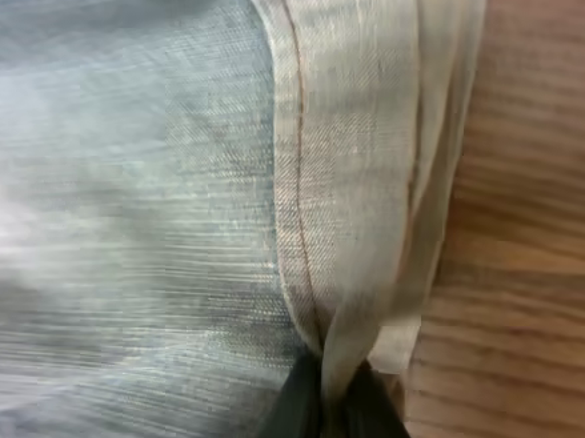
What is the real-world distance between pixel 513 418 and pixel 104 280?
0.482 ft

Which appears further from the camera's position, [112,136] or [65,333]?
[65,333]

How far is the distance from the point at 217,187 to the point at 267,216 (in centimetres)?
1.9

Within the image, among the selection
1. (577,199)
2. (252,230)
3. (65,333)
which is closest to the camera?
(577,199)

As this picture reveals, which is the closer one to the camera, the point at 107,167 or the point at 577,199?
the point at 577,199

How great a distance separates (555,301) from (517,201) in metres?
0.031

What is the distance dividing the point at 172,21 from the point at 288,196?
63 millimetres

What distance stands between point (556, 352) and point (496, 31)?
0.306 feet

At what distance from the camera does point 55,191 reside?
0.162 metres

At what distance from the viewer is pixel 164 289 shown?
157 millimetres

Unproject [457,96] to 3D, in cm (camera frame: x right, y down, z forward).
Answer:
(4.6, -3.4, 11.5)

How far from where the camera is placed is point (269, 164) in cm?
13.6

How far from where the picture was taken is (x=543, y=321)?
0.120m

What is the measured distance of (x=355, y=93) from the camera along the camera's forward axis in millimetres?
123

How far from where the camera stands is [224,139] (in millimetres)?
139

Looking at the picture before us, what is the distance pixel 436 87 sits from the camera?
0.116 m

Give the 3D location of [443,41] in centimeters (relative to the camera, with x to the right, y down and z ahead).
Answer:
(4.1, -4.8, 11.4)

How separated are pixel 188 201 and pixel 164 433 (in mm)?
91

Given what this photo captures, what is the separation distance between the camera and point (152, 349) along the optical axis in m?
0.164

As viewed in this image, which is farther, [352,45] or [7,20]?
[7,20]

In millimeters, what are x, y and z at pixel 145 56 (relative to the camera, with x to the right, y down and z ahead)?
(-46, -51, 141)

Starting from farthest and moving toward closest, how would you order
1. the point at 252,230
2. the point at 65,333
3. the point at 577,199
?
the point at 65,333 > the point at 252,230 > the point at 577,199

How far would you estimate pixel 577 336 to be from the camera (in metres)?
0.118
